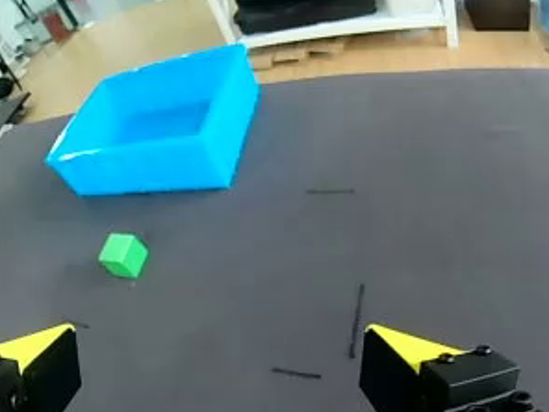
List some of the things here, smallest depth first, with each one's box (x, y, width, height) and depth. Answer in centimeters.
- green cube: [98, 234, 50, 44]; 35.1 cm
- blue plastic bin: [46, 45, 214, 152]; 50.4 cm
- white metal shelf: [237, 7, 210, 41]; 158.4 cm

